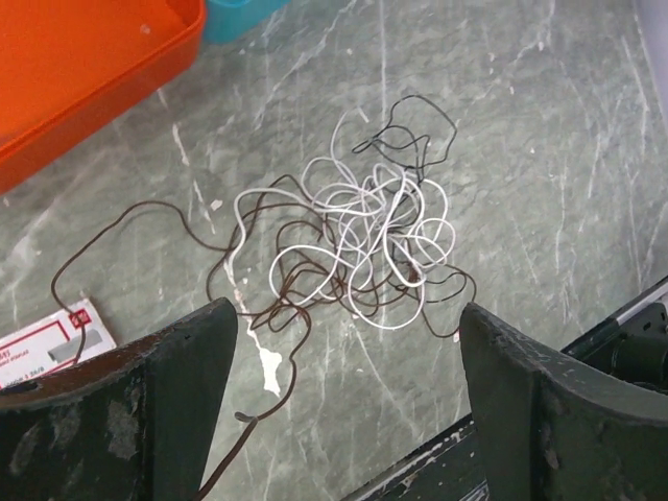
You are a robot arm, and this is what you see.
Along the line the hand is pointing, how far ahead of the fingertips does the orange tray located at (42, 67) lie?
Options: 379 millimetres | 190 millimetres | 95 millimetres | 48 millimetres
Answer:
190 millimetres
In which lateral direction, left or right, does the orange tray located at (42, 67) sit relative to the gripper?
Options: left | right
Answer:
left
